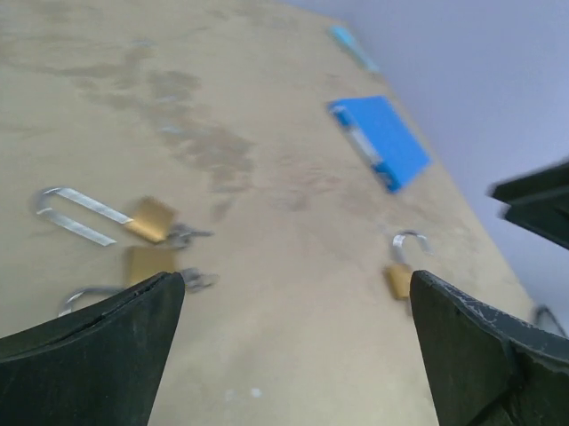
1. How far apart, point to point, are the spot at pixel (30, 380) and the spot at pixel (537, 304)? (in inches) No need to be exact.
approximately 33 inches
2. How far apart, point to point, are the spot at pixel (427, 32) and the spot at pixel (250, 331)? (in inches) No need to be exact.
approximately 28 inches
3. How far apart, point to point, are the spot at pixel (562, 175) and the spot at pixel (296, 308)? (in inches) No need to be exact.
approximately 10 inches
4. Who is nearer to the camera, the spot at pixel (562, 175) or the spot at pixel (30, 380)?
the spot at pixel (30, 380)
5. Quick one: the spot at pixel (427, 32) nearer the lens than the spot at pixel (250, 331)?
no
6. How far back from the lens is the spot at pixel (296, 308)? (in inches) No need to be exact.
approximately 13 inches
7. is the spot at pixel (537, 304) closer than 10 inches to the camera
no
8. How far is the spot at pixel (284, 170) from me, looking through this camera? (in inches) No need to be exact.
approximately 17 inches
